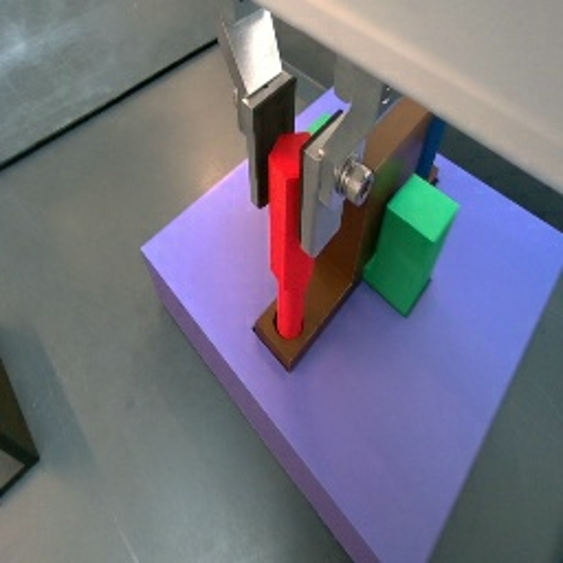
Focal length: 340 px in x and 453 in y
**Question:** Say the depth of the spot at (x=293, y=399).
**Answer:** The spot at (x=293, y=399) sits about 20.1 cm away.

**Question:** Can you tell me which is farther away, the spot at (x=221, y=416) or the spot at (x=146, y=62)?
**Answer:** My answer is the spot at (x=146, y=62).

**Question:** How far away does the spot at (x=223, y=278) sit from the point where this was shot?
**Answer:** The depth is 24.2 cm.

